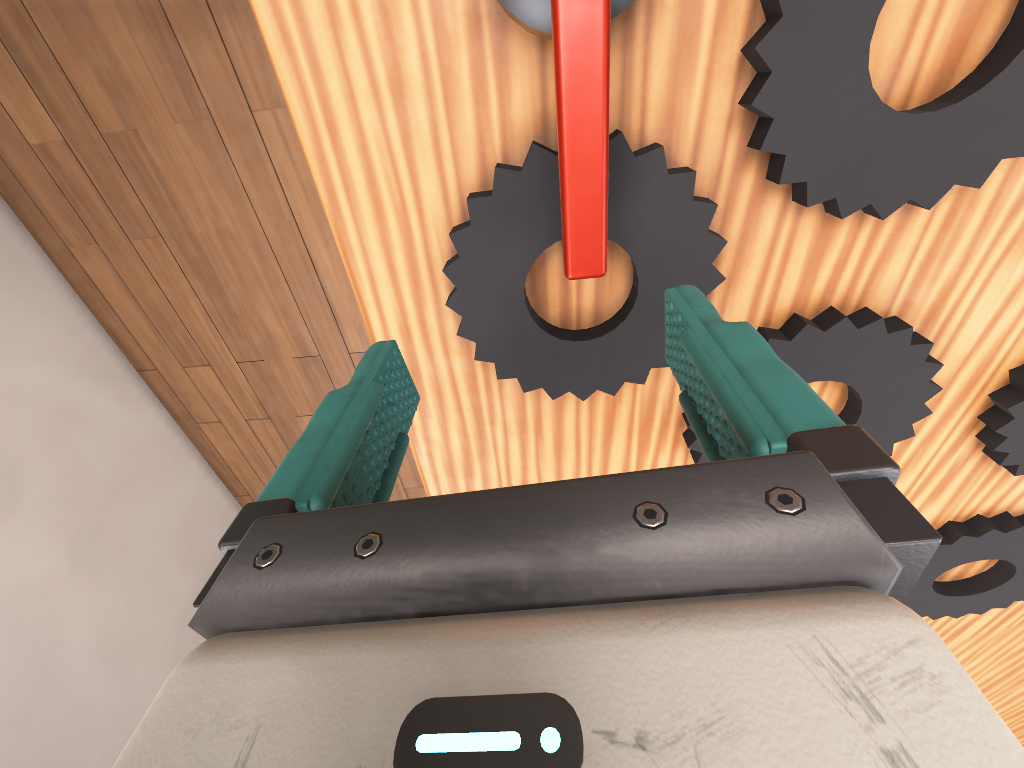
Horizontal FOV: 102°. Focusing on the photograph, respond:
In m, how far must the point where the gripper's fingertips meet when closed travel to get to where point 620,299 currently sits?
0.175

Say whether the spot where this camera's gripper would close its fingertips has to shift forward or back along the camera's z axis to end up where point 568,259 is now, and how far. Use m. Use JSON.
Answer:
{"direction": "forward", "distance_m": 0.076}

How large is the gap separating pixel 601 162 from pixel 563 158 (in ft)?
0.060

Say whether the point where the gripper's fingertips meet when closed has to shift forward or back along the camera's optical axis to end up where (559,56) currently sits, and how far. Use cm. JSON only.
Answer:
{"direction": "forward", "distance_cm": 2.5}

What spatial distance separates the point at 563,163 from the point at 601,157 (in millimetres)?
18

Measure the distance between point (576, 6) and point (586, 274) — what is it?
11.3cm

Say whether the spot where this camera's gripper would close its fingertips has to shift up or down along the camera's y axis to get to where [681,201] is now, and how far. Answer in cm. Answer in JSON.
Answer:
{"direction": "up", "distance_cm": 9.6}

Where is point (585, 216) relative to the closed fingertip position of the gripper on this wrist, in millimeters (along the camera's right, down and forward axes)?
(31, -74, 62)

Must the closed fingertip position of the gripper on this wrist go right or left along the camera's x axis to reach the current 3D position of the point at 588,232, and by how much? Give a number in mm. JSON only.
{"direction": "right", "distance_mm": 34}

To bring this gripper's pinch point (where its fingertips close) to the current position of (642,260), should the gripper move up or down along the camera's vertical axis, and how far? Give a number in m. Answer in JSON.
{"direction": "up", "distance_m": 0.067}

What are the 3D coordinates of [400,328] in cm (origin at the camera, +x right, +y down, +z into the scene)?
(-8.8, -4.4, 32.7)

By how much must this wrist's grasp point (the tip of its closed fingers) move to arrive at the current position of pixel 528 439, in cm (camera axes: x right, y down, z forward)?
(0.9, 6.5, 23.7)

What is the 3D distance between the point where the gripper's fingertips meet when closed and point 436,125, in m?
0.176

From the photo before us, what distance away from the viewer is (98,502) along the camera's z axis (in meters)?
1.169

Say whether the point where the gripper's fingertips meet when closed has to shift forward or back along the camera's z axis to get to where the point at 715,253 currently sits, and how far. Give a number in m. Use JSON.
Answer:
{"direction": "forward", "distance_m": 0.112}

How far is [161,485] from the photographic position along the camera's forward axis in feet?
4.447

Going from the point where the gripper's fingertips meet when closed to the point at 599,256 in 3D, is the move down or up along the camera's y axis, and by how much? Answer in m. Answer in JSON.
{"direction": "up", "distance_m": 0.056}

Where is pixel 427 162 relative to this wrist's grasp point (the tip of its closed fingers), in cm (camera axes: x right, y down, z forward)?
(-5.9, -12.4, 10.5)

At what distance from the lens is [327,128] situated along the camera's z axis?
249 mm

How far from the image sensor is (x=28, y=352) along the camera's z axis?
103.7cm
